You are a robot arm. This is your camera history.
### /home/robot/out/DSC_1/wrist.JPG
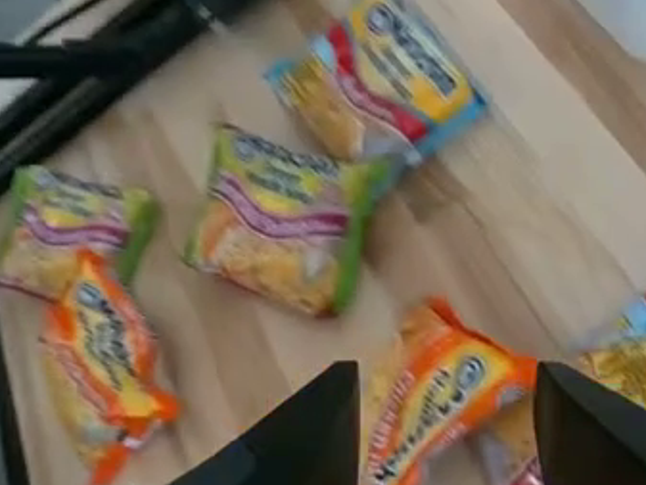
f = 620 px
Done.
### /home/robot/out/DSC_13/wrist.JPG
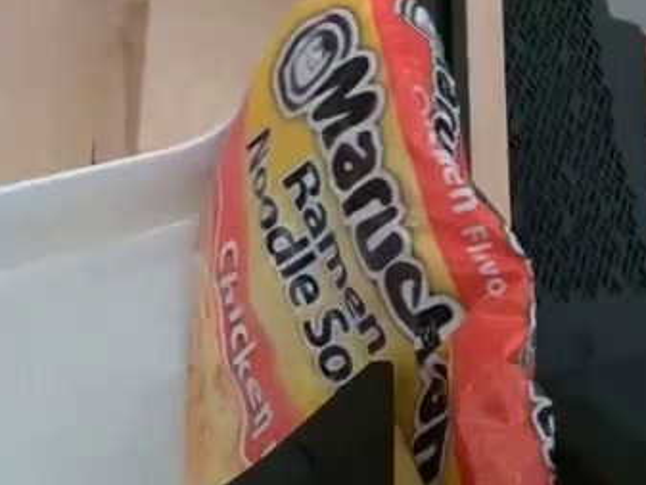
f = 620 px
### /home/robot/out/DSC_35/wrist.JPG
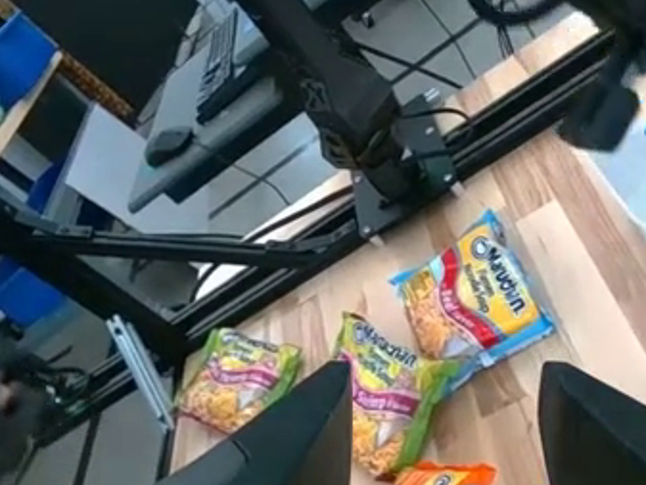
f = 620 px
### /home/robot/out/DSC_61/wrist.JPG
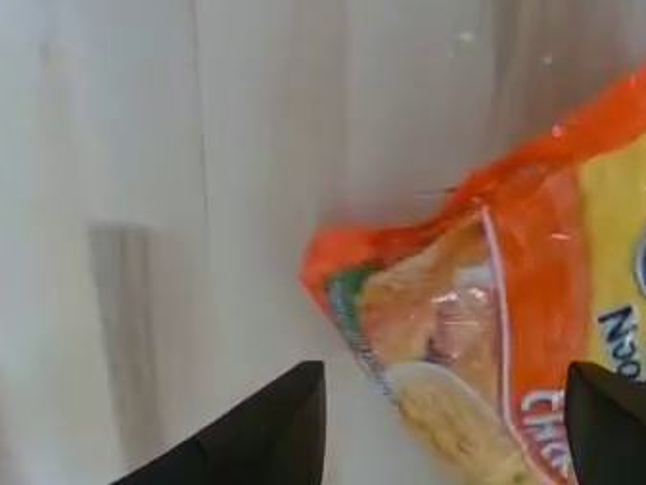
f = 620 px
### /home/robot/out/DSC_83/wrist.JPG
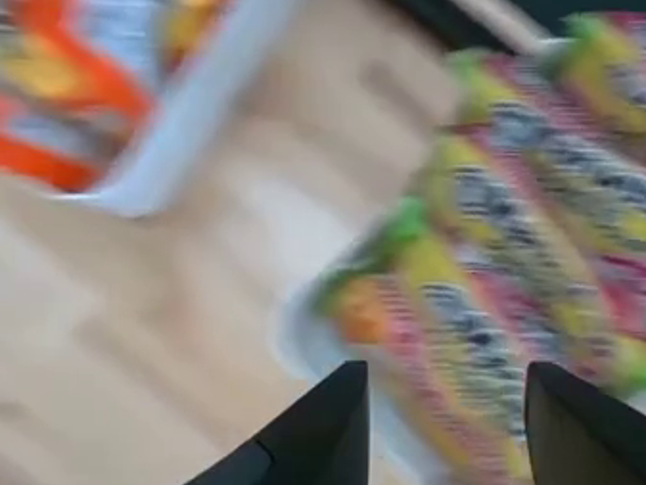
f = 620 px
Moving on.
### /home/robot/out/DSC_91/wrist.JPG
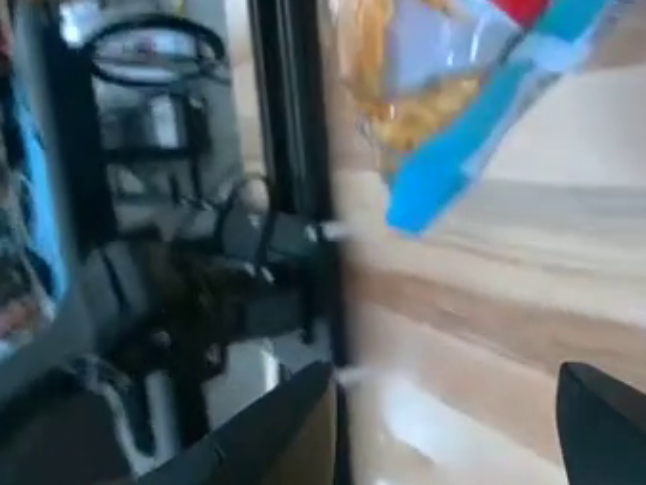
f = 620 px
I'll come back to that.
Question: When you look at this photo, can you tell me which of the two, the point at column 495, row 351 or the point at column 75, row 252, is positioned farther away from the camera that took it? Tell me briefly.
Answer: The point at column 75, row 252.

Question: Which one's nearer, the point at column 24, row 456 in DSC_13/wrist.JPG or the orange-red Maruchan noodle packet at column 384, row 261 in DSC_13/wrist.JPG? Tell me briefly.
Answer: The orange-red Maruchan noodle packet at column 384, row 261 in DSC_13/wrist.JPG.

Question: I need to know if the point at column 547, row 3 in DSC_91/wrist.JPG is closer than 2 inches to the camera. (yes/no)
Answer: no

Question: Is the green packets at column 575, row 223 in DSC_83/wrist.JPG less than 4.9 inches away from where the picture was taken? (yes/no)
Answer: no

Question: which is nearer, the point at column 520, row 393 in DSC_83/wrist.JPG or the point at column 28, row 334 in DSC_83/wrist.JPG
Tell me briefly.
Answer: Should be the point at column 520, row 393 in DSC_83/wrist.JPG.

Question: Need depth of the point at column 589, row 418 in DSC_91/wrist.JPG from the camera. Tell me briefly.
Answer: Estimated at 3.3 inches.

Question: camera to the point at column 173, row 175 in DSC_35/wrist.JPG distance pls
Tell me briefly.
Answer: 44.3 inches from the camera.

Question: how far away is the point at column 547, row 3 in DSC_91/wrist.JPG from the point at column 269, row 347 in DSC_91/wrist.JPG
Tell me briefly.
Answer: About 16.0 inches, straight-line.

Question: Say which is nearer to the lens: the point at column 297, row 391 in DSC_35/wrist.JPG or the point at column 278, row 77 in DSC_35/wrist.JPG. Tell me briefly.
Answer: The point at column 297, row 391 in DSC_35/wrist.JPG is nearer.

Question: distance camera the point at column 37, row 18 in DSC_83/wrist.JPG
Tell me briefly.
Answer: Roughly 8.9 inches.

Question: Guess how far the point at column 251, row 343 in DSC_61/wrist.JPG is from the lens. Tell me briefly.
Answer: Around 8.1 inches.

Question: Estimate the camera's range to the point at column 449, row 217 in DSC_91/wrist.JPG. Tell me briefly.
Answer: 12.5 inches.

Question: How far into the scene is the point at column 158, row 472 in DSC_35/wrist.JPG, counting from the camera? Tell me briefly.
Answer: Depth: 27.2 inches.

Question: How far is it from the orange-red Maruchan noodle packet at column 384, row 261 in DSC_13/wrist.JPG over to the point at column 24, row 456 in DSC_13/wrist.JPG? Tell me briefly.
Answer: Just about 5.4 inches.

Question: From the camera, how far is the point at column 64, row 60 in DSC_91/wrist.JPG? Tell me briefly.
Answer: 31.7 inches or so.

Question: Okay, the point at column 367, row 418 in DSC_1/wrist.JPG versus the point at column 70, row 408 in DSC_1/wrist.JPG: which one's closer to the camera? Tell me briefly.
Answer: The point at column 367, row 418 in DSC_1/wrist.JPG, I think.

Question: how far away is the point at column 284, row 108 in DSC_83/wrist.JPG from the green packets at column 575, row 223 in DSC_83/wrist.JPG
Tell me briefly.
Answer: 7.0 inches

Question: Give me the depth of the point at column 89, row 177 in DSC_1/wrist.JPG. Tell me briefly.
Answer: Looks like 23.1 inches.

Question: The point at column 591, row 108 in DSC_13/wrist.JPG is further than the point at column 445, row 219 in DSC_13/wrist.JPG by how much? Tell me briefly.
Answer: by 19.9 inches

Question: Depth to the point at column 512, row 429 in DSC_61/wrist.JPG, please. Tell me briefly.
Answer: Somewhere near 5.9 inches.

